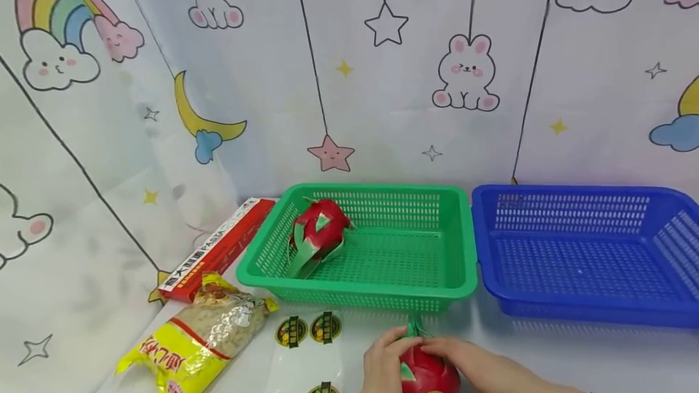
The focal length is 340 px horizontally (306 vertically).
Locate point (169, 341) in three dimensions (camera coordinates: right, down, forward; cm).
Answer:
(-24.4, 22.0, 50.0)

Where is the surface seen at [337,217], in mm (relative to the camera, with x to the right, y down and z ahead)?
(-20, 42, 627)

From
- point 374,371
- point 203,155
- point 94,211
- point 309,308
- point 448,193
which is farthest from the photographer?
point 203,155

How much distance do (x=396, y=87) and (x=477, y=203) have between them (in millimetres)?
267

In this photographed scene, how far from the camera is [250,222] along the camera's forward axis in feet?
2.44

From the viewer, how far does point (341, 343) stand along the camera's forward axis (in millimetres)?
513

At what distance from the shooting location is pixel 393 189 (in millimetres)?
652

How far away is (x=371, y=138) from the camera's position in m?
0.69

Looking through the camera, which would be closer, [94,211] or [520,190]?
[94,211]

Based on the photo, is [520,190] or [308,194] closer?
[520,190]

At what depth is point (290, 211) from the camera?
67.1cm

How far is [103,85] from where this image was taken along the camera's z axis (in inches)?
20.31

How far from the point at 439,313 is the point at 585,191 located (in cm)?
34.9

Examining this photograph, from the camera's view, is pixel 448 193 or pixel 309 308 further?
pixel 448 193

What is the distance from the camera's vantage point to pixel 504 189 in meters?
0.61

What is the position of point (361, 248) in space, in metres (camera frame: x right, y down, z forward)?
(0.024, 0.110, 0.664)

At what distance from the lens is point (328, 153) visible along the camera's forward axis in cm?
73.0

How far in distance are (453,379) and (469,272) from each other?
14.5 centimetres

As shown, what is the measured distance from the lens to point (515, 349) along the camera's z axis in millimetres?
471

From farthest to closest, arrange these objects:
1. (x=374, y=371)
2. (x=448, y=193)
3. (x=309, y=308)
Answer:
(x=448, y=193), (x=309, y=308), (x=374, y=371)

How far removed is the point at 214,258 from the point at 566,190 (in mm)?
649

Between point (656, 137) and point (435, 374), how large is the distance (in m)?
0.57

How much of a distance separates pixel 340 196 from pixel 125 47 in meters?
0.44
